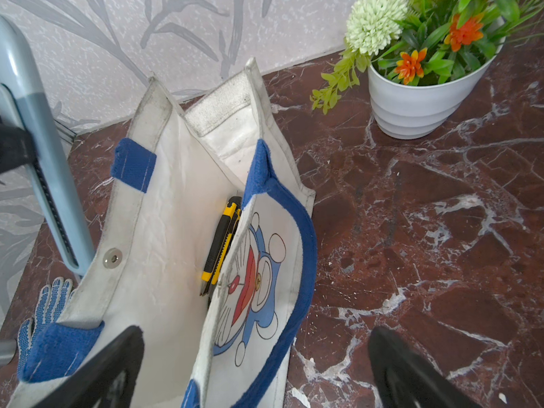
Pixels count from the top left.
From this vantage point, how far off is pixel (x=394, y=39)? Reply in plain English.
Its depth is about 11.0 inches.

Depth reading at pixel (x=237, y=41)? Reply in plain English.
Pixel (x=237, y=41) sits about 19.6 inches away.

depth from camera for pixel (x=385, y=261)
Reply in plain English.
It's roughly 12.6 inches from the lens.

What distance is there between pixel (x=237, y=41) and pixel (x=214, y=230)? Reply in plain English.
Estimated: 15.5 inches.

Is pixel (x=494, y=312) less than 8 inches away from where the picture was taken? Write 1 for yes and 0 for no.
0

